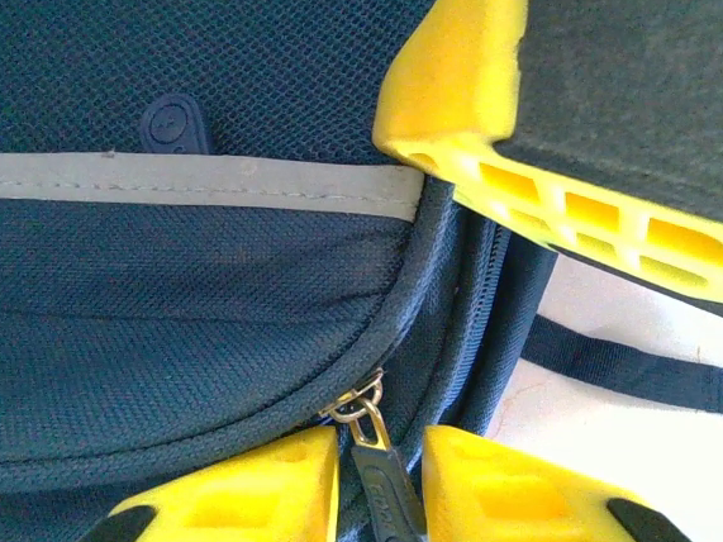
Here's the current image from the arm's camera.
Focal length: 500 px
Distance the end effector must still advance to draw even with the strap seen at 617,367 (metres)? 0.138 metres
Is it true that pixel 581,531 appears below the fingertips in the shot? yes
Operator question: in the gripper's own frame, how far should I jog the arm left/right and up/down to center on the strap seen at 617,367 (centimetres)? 12.3 centimetres to the right, 8.5 centimetres down
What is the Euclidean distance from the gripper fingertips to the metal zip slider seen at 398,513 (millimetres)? 11 millimetres
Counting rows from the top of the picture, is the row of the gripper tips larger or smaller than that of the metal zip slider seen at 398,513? smaller
